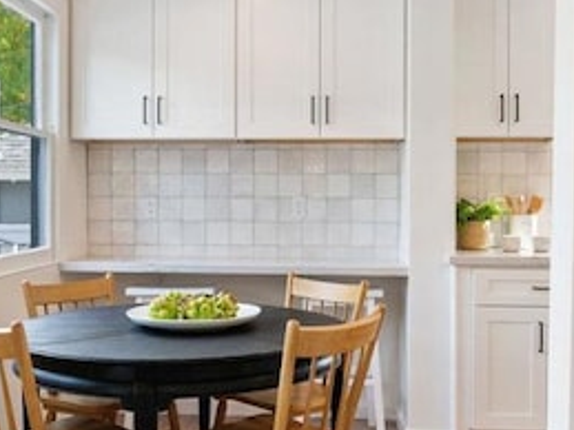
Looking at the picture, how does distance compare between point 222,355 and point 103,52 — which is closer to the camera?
point 222,355

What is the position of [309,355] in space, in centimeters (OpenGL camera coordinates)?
(6, -37, -184)

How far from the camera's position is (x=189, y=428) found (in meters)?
3.67

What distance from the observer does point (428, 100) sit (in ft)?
11.7

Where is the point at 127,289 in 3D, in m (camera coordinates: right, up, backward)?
(-0.84, -0.39, -3.66)

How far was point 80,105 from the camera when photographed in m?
3.81

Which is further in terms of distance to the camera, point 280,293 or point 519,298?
point 280,293

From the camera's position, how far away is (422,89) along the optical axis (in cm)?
356

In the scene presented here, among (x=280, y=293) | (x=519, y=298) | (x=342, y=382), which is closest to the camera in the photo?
(x=342, y=382)

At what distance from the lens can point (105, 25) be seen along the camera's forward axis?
380cm

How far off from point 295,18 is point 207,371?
2.33 metres

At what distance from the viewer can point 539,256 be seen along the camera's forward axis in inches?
136

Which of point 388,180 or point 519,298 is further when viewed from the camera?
point 388,180

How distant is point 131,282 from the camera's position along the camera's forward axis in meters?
4.03

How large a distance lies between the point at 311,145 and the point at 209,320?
1907 mm

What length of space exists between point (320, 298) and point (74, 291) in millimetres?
1056

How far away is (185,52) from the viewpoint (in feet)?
12.4

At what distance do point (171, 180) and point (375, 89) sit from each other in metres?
1.27

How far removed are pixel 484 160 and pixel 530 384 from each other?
125cm

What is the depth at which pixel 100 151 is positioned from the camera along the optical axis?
408cm

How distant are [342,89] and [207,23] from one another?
81cm

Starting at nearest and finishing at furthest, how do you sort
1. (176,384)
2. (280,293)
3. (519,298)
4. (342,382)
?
(176,384)
(342,382)
(519,298)
(280,293)

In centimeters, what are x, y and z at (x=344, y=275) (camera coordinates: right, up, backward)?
(30, -32, -369)
